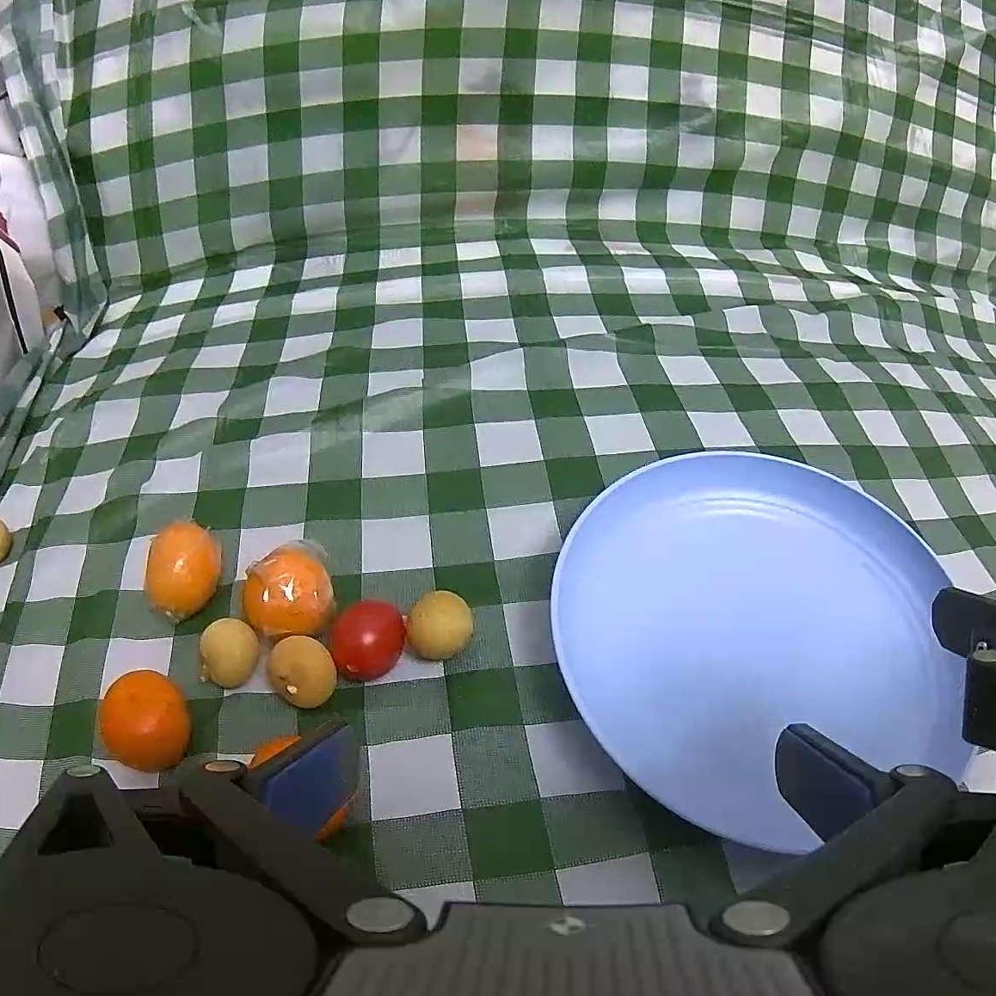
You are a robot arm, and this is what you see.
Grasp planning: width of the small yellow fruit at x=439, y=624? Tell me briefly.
I'd estimate 2.7 cm.
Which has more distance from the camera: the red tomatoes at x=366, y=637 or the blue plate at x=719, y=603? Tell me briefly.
The farther one is the blue plate.
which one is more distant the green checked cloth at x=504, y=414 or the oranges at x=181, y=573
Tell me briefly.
It's the green checked cloth.
